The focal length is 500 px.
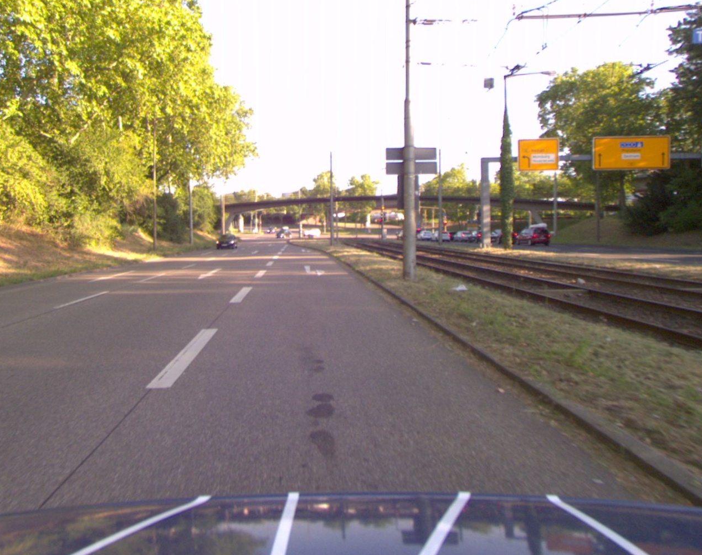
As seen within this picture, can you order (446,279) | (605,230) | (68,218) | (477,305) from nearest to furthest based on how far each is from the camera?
(477,305) → (446,279) → (68,218) → (605,230)

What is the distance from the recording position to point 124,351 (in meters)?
7.06

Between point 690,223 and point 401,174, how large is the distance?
4044cm

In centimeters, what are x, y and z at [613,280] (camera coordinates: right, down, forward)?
(780, 1, 1650)

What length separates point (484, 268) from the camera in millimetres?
20421

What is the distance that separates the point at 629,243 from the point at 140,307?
44830 mm

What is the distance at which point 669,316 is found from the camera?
9.56m

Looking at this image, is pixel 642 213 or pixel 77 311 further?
pixel 642 213

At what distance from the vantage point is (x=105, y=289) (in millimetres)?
14892

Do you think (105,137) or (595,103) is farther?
(595,103)

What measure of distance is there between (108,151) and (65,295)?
18.6 m

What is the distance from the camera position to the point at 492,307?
9.49 m

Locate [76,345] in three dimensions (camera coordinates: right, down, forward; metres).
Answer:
(-4.24, 1.04, 7.36)

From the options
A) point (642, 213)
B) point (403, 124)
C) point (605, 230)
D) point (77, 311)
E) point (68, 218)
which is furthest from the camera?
point (605, 230)

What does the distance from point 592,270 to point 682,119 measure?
40711 millimetres

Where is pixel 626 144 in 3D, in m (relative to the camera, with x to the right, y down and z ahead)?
(16.43, -8.21, 32.42)

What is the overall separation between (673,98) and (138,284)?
5154cm

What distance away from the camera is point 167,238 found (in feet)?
151

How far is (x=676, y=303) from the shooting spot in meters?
11.6

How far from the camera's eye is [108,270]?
2265 cm

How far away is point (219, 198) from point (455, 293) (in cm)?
6582

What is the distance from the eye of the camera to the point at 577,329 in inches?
309

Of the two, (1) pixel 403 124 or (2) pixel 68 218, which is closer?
(1) pixel 403 124
